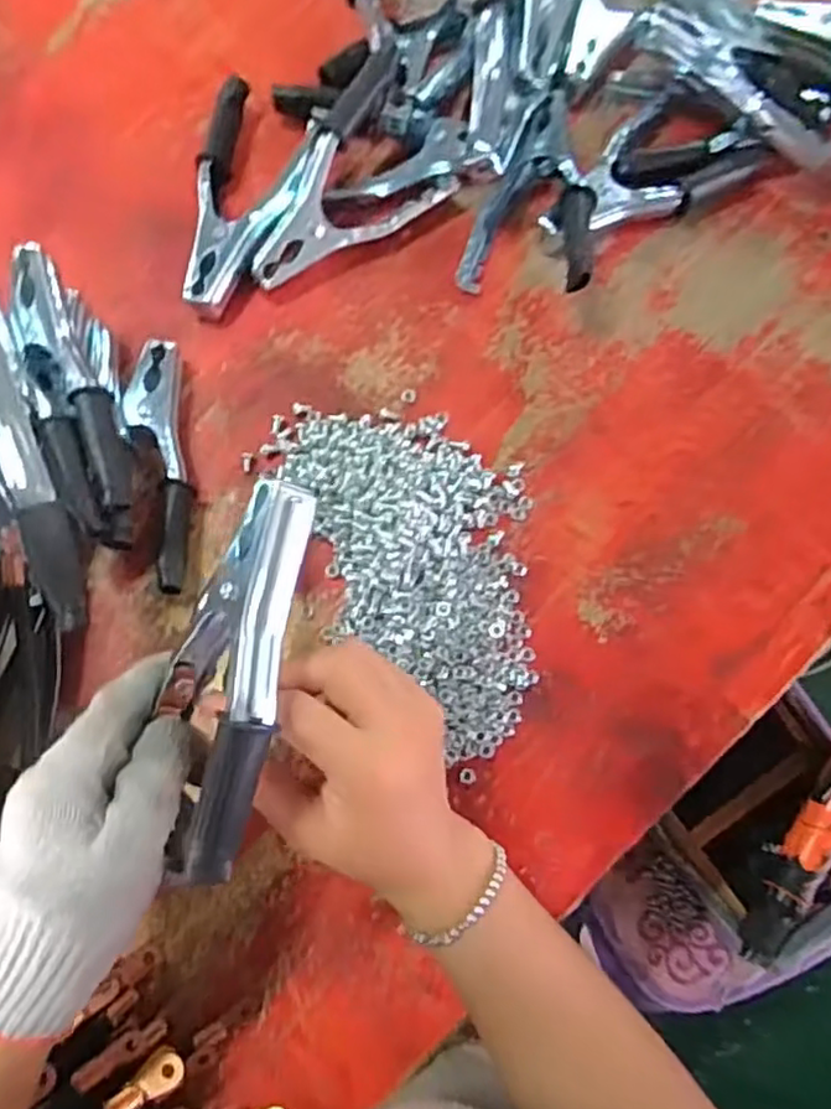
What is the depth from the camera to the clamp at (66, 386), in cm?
39.2
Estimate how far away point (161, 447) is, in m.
0.426
